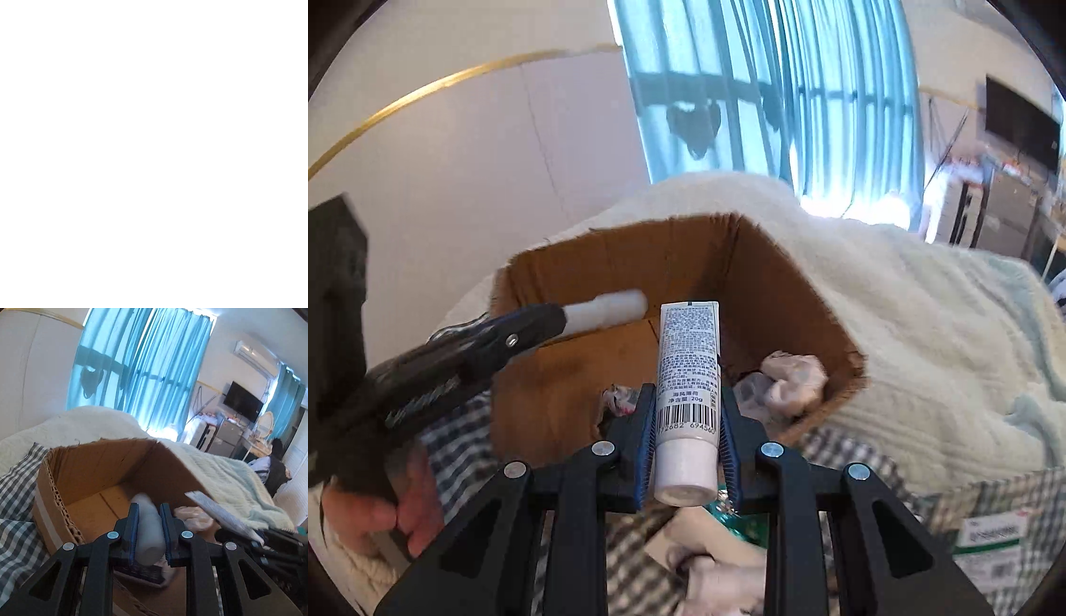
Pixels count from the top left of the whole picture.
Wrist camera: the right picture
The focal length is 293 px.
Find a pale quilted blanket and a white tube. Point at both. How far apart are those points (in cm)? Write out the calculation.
Pale quilted blanket: pixel (924, 342), depth ≈ 32.5 cm
White tube: pixel (689, 369), depth ≈ 11.2 cm
Offset in the image plane ≈ 35.0 cm
Depth offset = 32.5 - 11.2 = 21.3 cm
Distance = sqrt(offset in the image plane^2 + depth offset^2) = sqrt(35.0^2 + 21.3^2) = 41.0 cm
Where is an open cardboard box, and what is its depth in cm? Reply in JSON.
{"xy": [782, 275], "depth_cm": 27.3}
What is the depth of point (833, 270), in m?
0.45
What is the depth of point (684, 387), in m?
0.10
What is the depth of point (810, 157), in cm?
183.0
